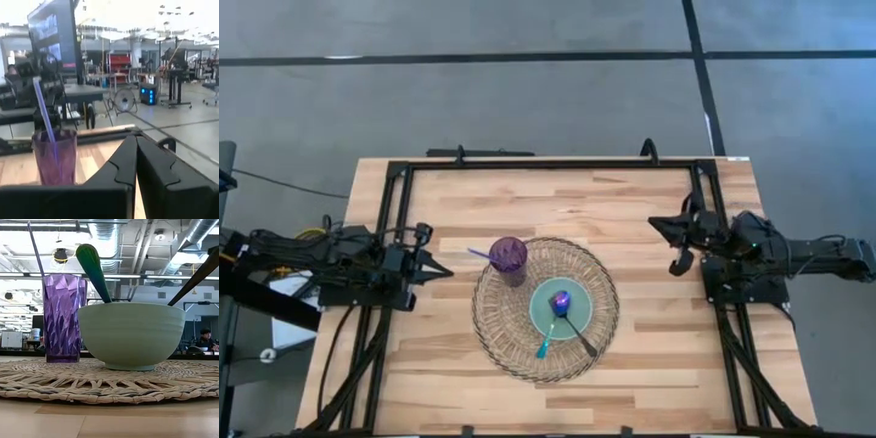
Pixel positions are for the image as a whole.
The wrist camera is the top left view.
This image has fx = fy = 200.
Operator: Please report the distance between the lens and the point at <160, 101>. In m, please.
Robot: 4.949 metres or so.
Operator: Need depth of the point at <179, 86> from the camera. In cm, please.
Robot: Estimated at 471.2 centimetres.
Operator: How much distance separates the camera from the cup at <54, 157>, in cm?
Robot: 39.1 centimetres from the camera.
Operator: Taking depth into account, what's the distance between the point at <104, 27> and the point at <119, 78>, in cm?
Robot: It comes to 149.1 centimetres.
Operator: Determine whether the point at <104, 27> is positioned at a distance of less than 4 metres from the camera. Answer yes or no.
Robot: no
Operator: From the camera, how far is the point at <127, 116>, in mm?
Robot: Roughly 4213 millimetres.
